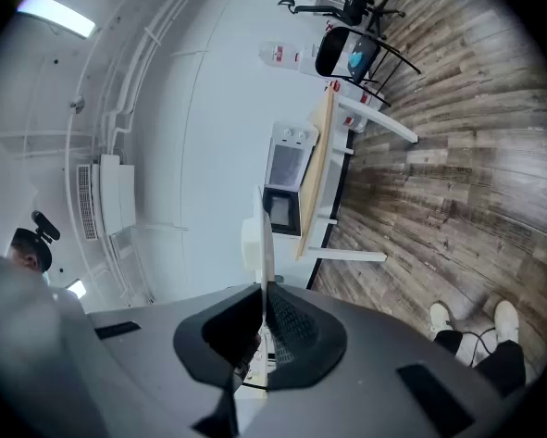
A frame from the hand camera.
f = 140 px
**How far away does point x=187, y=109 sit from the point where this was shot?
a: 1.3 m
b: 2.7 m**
a: 1.3 m

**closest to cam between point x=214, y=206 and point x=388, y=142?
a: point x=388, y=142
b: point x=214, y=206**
a: point x=388, y=142

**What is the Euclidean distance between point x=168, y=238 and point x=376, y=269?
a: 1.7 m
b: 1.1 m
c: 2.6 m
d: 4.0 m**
c: 2.6 m

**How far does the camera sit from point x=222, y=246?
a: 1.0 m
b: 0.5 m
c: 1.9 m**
c: 1.9 m

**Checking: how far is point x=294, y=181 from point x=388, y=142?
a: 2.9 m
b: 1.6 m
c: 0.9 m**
c: 0.9 m

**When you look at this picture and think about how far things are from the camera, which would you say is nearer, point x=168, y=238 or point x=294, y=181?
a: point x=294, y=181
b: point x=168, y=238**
a: point x=294, y=181

